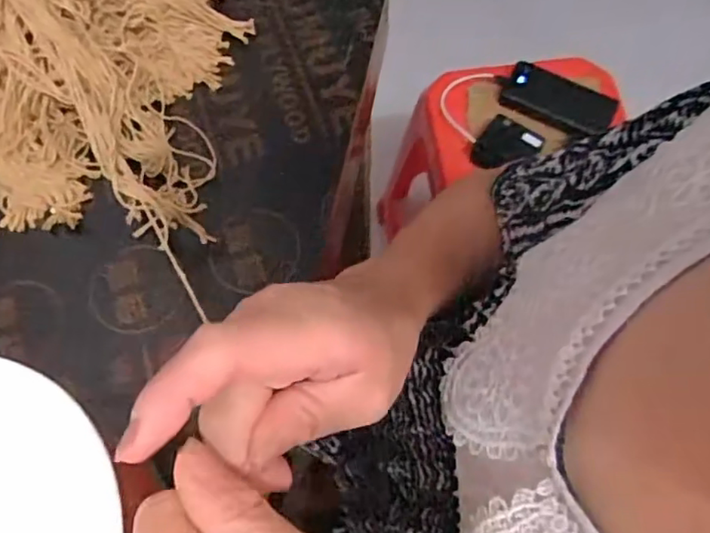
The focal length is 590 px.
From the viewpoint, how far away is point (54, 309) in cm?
40.1

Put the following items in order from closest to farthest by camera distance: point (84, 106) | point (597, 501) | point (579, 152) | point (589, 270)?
point (597, 501) < point (589, 270) < point (579, 152) < point (84, 106)

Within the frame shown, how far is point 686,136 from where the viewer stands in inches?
10.60

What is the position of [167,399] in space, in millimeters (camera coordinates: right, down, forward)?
(-56, 40, 176)

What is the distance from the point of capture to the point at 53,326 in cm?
39.7

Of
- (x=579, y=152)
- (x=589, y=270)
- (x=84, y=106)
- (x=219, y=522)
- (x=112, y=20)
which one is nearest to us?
(x=219, y=522)

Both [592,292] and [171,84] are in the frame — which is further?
[171,84]

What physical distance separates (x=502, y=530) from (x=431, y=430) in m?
0.092

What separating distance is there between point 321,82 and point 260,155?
80 millimetres

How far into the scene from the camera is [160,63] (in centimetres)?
45.9

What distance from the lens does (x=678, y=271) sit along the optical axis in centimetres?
23.4

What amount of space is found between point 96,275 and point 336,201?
6.93 inches

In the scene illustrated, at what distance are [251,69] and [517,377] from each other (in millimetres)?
325

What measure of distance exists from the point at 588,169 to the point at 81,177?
0.346 metres

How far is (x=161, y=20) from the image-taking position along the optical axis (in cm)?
45.8

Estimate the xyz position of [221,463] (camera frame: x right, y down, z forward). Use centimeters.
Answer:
(-4.5, 6.7, 19.9)

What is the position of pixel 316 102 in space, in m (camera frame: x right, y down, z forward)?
(-0.030, -0.128, 0.457)

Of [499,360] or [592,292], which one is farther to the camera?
[499,360]

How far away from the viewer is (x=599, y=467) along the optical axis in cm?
21.3

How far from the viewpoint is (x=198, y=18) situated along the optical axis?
1.550 feet

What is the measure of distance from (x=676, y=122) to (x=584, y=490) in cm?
17.9

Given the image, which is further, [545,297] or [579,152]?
[579,152]

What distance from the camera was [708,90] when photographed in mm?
274
